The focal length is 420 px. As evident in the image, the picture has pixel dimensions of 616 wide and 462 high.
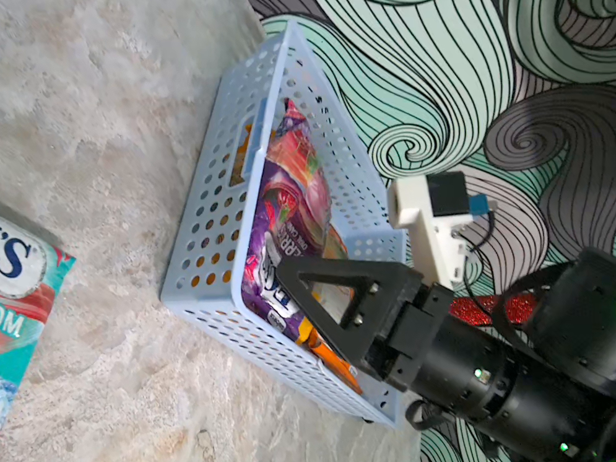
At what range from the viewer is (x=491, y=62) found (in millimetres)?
582

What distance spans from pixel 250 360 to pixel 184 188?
0.163 metres

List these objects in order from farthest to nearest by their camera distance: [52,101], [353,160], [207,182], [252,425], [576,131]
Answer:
[576,131]
[353,160]
[252,425]
[207,182]
[52,101]

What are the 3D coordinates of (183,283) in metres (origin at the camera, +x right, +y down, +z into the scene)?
(-0.092, 0.036, 0.290)

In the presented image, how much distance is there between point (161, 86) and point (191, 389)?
0.235 m

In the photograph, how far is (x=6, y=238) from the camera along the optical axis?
7.15 inches

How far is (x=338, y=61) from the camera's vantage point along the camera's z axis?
0.584 m

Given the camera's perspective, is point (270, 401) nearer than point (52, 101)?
No

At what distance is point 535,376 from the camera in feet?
0.975

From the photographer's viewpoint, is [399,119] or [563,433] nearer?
[563,433]

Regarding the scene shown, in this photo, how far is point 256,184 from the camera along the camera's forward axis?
0.290 metres

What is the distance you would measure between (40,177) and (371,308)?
0.736 feet

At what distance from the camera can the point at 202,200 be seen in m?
0.328

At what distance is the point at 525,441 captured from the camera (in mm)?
293

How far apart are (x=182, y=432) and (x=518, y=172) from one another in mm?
613

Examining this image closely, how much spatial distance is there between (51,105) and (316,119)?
27.9cm

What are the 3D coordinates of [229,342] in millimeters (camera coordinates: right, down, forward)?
(-70, 90, 350)

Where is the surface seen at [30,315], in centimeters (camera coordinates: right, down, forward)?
(-14.4, 4.1, 18.8)

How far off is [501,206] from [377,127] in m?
0.257

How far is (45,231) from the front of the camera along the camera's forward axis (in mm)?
223

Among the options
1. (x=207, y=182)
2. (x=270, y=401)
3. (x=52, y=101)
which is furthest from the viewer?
(x=270, y=401)

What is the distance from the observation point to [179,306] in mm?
293

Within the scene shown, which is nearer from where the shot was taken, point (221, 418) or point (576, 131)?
point (221, 418)
